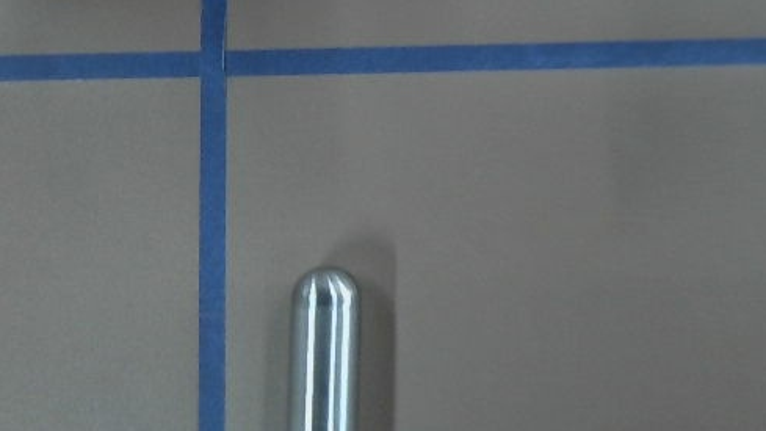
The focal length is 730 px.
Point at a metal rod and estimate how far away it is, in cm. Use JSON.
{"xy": [326, 295], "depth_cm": 26.1}
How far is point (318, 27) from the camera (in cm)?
27.0
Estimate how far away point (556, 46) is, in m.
0.266
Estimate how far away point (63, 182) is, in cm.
27.2
